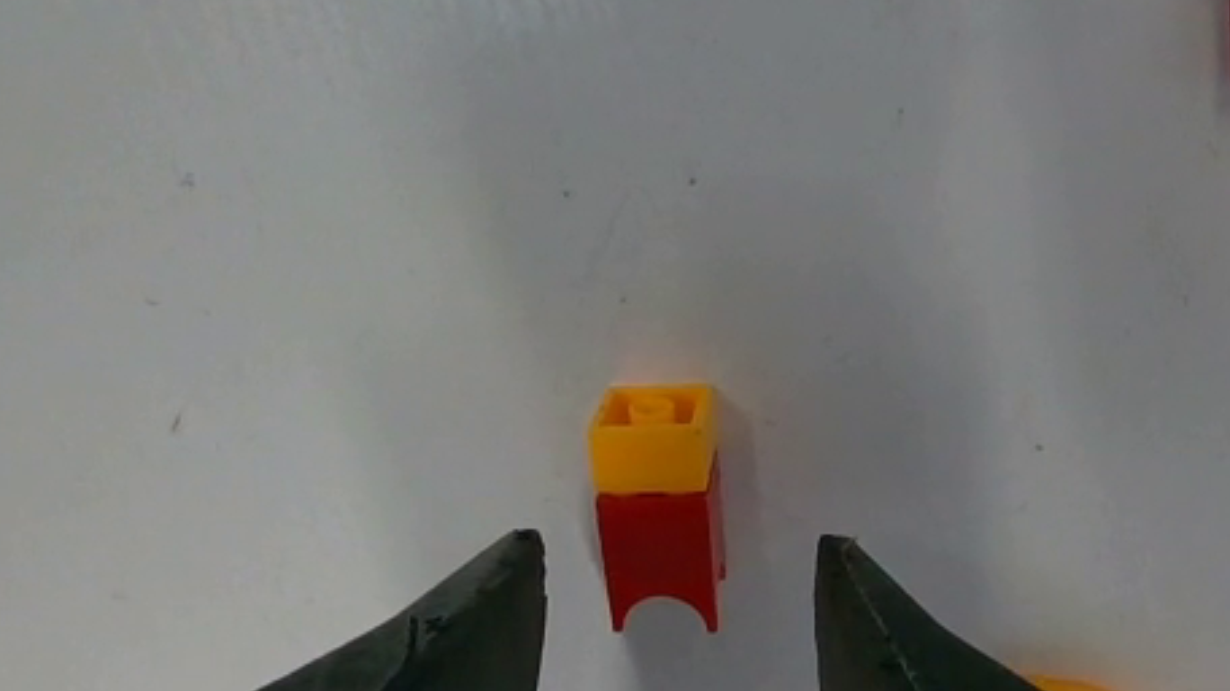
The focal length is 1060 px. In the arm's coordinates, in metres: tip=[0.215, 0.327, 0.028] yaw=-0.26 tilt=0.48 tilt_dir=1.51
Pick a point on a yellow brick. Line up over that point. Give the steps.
Yellow brick: at (651, 433)
Going straight down, the gripper lands at: (677, 548)
Offset right in the image ≈ -0.004 m
Offset up in the image ≈ 0.018 m
Image right, in the arm's axes = (cos(yaw), sin(yaw)) = (cos(-0.26), sin(-0.26)) = (0.966, -0.257)
Image up, in the arm's axes = (-sin(yaw), cos(yaw)) = (0.257, 0.966)
Move = offset right × image right + offset up × image up = -0.004 × (0.966, -0.257) + 0.018 × (0.257, 0.966) = (0.001, 0.018) m
New position = tip + move = (0.215, 0.327) + (0.001, 0.018) = (0.216, 0.345) m
Distance to move = √(0.001² + 0.018²) = 0.018 m
Lined up already (within 0.02 m)? 0.018 < 0.02, so yes
